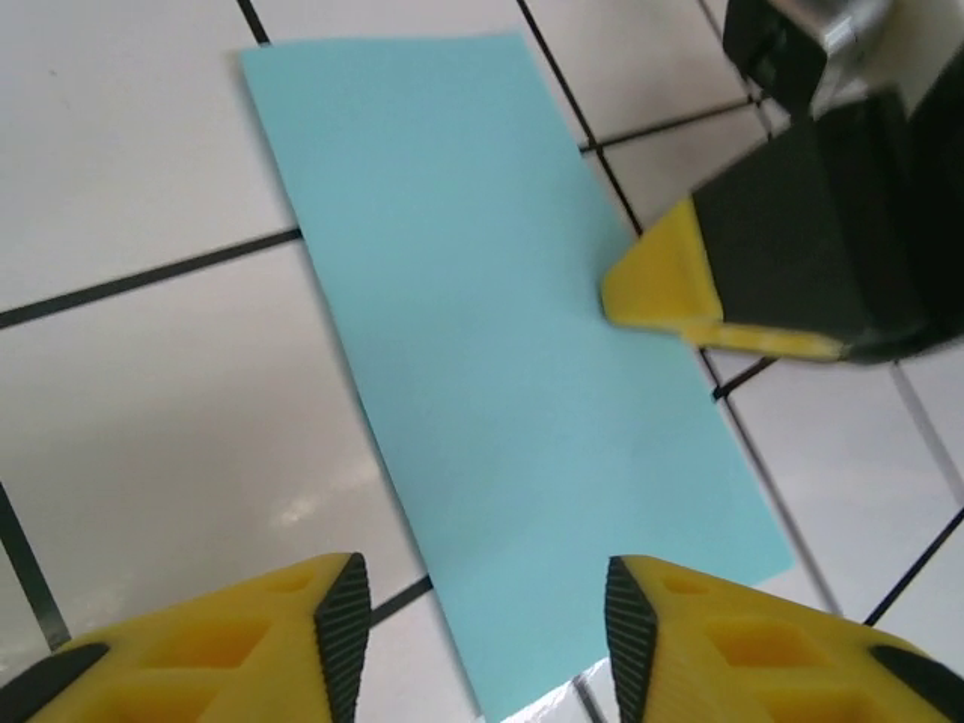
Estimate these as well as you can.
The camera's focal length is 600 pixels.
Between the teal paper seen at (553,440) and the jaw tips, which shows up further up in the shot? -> the teal paper seen at (553,440)
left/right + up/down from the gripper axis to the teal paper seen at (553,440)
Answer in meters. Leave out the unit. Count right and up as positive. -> (0.021, -0.028)
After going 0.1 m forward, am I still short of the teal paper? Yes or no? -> no
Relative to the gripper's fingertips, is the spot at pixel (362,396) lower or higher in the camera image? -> higher
